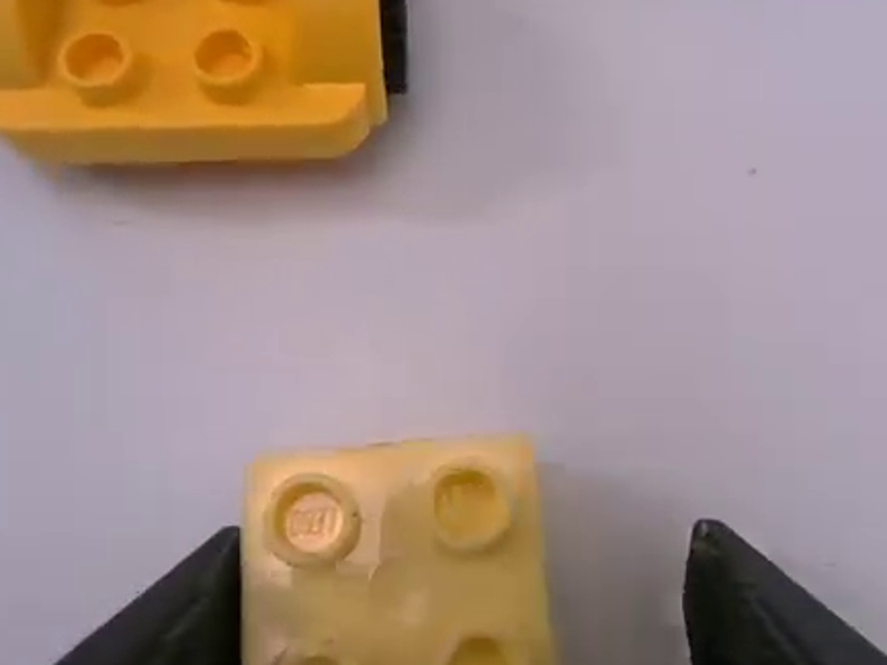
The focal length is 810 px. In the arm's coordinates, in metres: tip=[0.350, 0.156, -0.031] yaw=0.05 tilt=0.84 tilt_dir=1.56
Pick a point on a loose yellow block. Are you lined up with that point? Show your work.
Loose yellow block: at (396, 594)
Spot straight below the gripper: (475, 569)
Offset right in the picture ≈ -0.008 m
Offset up in the picture ≈ -0.003 m
Picture right, in the arm's axes = (cos(yaw), sin(yaw)) = (cos(0.05), sin(0.05)) = (0.999, 0.050)
Picture up, in the arm's axes = (-sin(yaw), cos(yaw)) = (-0.050, 0.999)
Move = offset right × picture right + offset up × picture up = -0.008 × (0.999, 0.050) + (-0.003) × (-0.050, 0.999) = (-0.008, -0.003) m
Goal = tip + move = (0.350, 0.156) + (-0.008, -0.003) = (0.342, 0.153) m
Distance to move = √((-0.008)² + (-0.003)²) = 0.009 m
Lined up (within 0.02 m)? 0.009 < 0.02, so yes
